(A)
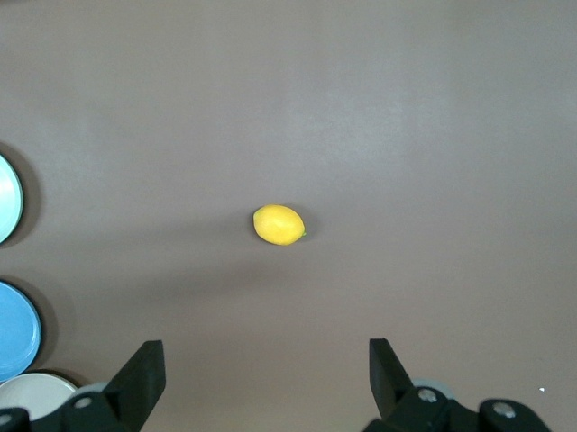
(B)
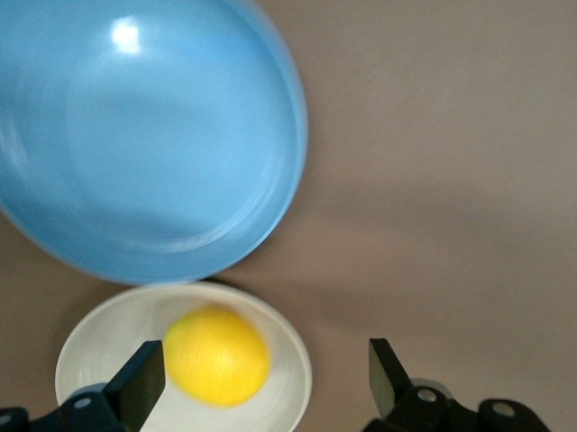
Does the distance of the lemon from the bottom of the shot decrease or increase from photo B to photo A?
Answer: Increase.
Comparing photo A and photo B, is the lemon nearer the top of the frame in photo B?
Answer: No.
